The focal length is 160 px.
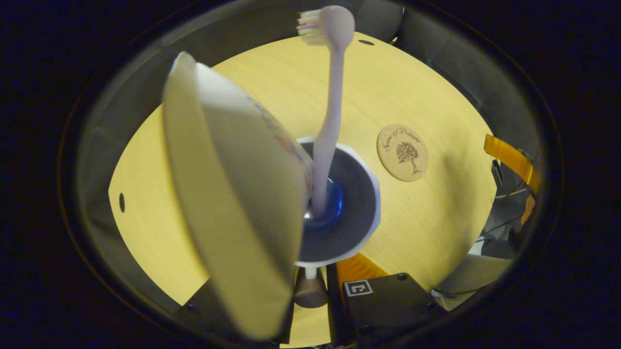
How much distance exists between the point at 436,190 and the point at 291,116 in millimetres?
299

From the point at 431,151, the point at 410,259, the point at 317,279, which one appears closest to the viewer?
the point at 317,279

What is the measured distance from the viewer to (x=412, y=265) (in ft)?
0.624

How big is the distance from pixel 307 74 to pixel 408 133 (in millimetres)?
238

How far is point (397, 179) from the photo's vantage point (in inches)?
8.55

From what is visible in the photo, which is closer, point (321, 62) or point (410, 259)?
point (410, 259)

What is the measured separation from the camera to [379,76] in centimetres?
25.6

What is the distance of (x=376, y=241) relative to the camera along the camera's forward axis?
200 millimetres

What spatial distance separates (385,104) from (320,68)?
168 millimetres

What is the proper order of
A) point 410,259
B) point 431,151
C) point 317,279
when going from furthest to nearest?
point 431,151 > point 410,259 > point 317,279

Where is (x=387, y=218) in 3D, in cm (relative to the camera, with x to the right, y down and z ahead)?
(11.8, 6.9, 20.6)

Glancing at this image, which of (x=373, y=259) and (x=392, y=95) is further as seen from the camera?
(x=392, y=95)

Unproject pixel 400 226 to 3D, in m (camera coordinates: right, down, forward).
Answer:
(0.143, 0.086, 0.204)

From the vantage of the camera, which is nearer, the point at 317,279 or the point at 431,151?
the point at 317,279

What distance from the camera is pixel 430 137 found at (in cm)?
23.0

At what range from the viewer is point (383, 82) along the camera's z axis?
25.2 cm

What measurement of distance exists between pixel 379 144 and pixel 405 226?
15.6cm

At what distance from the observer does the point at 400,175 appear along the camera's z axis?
21.7 cm

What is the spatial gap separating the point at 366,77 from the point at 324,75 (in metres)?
0.093

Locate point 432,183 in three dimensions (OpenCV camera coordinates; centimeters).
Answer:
(22.0, 1.1, 21.6)

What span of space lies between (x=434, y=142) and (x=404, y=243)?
0.224m

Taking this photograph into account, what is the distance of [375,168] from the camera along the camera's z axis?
220mm

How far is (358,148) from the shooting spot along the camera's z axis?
0.224 metres
